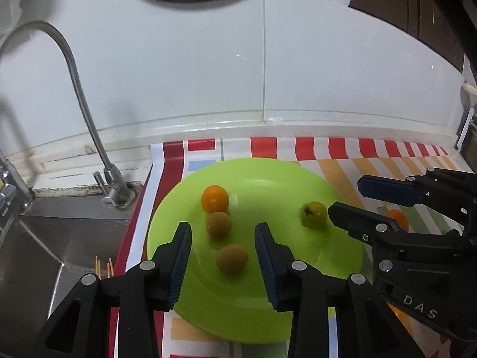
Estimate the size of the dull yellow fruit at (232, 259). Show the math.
Real size ≈ 2.6 cm
Opposite edges: (218, 252), (245, 266)
Size in pixels = √((245 − 218)² + (266 − 252)²) = 30 px
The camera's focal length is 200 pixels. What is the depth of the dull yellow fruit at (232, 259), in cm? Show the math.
Depth = focal length × real size / size in pixels = 200 × 2.6 / 30 = 17.3 cm
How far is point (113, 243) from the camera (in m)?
0.222
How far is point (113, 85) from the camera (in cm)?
25.0
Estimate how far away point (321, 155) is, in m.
0.303
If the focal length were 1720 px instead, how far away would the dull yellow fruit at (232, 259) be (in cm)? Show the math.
Depth = focal length × real size / size in pixels = 1720 × 2.6 / 30 = 149.1 cm
